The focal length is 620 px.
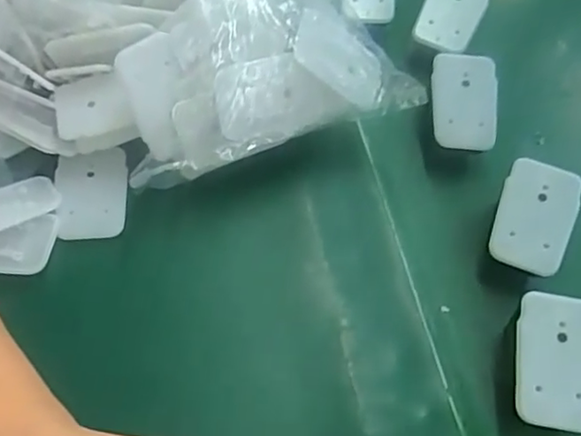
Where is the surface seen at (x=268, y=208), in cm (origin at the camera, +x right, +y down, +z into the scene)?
(-1.4, -0.6, 39.4)

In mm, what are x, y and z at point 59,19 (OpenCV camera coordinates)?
(-137, -118, 367)

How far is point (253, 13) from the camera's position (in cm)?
36.6

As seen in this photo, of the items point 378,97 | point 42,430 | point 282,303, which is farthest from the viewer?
point 378,97

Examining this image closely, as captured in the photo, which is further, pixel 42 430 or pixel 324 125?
pixel 324 125

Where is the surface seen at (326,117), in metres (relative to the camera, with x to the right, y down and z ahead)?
(0.022, -0.063, 0.392)

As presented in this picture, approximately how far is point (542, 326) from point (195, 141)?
0.712ft

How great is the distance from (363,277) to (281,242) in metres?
0.054

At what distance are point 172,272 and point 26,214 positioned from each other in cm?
9.4

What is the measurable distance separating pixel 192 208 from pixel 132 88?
0.262 ft

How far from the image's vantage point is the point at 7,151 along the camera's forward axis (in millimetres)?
386

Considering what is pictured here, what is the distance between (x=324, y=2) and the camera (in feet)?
1.245

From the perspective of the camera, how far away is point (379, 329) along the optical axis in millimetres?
357

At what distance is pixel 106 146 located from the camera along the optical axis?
14.95 inches

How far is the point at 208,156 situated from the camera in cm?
36.7

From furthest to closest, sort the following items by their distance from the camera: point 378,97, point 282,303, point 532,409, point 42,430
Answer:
point 378,97, point 282,303, point 532,409, point 42,430

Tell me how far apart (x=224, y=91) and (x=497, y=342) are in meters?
0.216

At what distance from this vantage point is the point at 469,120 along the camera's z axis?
1.369 feet

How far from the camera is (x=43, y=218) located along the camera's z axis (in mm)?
364

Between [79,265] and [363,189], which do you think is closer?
[79,265]

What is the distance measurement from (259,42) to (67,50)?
0.388ft

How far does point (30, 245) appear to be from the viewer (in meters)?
0.355

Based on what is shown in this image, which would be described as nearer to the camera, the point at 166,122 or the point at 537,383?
the point at 537,383
